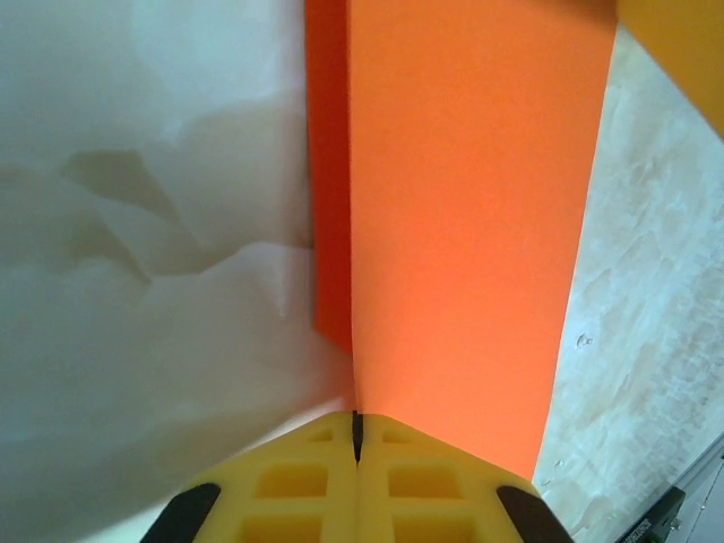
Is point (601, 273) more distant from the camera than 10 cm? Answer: yes
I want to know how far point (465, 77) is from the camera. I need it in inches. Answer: 3.8 in
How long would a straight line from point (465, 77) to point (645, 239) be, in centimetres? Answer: 13.4 cm
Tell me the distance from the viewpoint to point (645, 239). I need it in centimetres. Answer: 18.4 cm
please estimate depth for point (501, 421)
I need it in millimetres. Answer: 159 mm
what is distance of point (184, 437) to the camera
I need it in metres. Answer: 0.084 m
